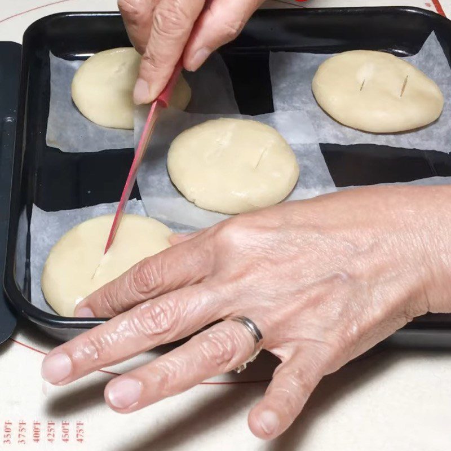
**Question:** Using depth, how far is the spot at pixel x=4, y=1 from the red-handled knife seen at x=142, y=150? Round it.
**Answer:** About 21 centimeters

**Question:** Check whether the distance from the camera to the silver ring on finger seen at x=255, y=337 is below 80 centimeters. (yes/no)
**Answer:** Yes

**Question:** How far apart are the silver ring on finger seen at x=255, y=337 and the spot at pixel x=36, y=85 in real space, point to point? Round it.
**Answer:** About 24 centimeters

